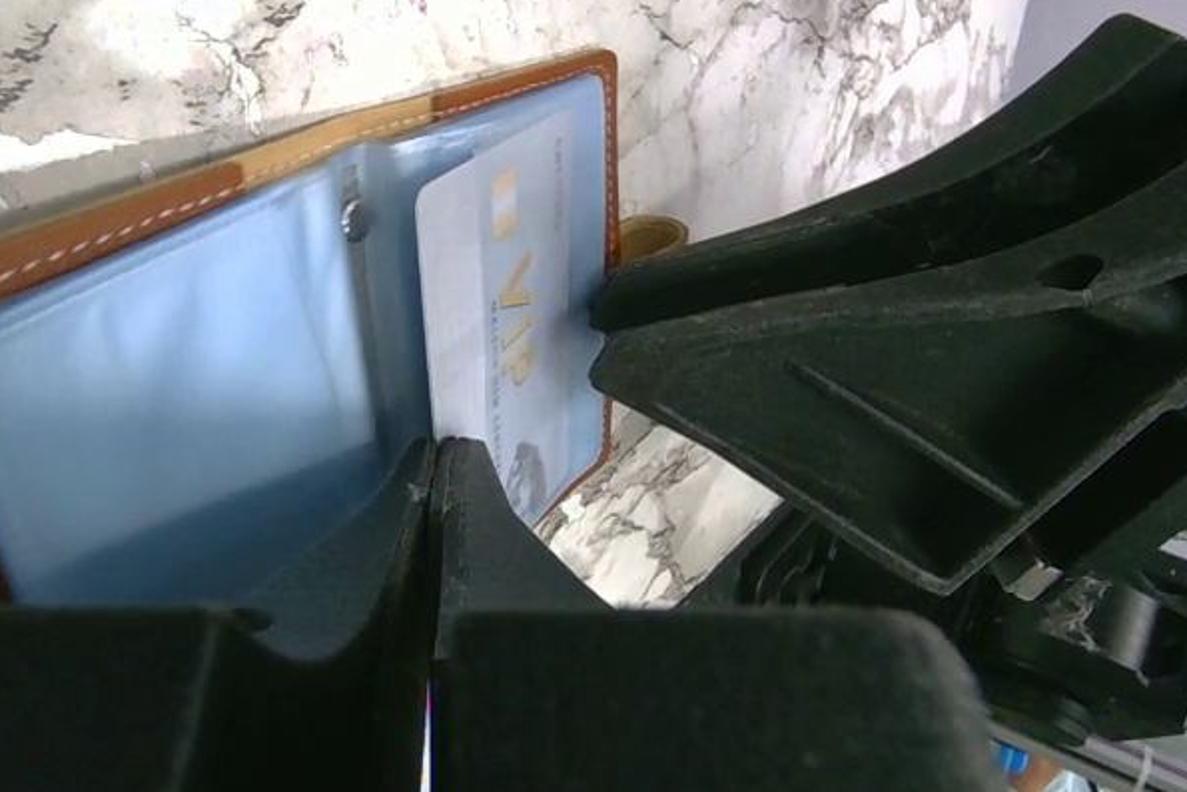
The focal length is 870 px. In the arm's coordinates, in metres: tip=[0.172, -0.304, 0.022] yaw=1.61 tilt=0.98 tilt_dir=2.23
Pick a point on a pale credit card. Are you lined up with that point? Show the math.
Pale credit card: at (495, 206)
Where the gripper would land, going straight down: (376, 429)
Offset right in the picture ≈ 0.020 m
Offset up in the picture ≈ 0.039 m
Picture right, in the arm's axes = (cos(yaw), sin(yaw)) = (cos(1.61), sin(1.61)) = (-0.039, 0.999)
Picture up, in the arm's axes = (-sin(yaw), cos(yaw)) = (-0.999, -0.039)
Move = offset right · picture right + offset up · picture up = 0.020 · (-0.039, 0.999) + 0.039 · (-0.999, -0.039) = (-0.040, 0.018) m
Target = tip + move = (0.172, -0.304) + (-0.040, 0.018) = (0.132, -0.286) m
Distance to move = √((-0.040)² + 0.018²) = 0.044 m
Lined up (within 0.02 m)? 0.044 ≥ 0.02, so no
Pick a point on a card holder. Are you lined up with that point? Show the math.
Card holder: at (184, 396)
Where the gripper would land, going straight down: (376, 429)
Offset right in the picture ≈ -0.044 m
Offset up in the picture ≈ 0.025 m
Picture right, in the arm's axes = (cos(yaw), sin(yaw)) = (cos(1.61), sin(1.61)) = (-0.039, 0.999)
Picture up, in the arm's axes = (-sin(yaw), cos(yaw)) = (-0.999, -0.039)
Move = offset right · picture right + offset up · picture up = -0.044 · (-0.039, 0.999) + 0.025 · (-0.999, -0.039) = (-0.023, -0.045) m
Target = tip + move = (0.172, -0.304) + (-0.023, -0.045) = (0.149, -0.349) m
Distance to move = √((-0.023)² + (-0.045)²) = 0.051 m
Lined up (within 0.02 m)? 0.051 ≥ 0.02, so no
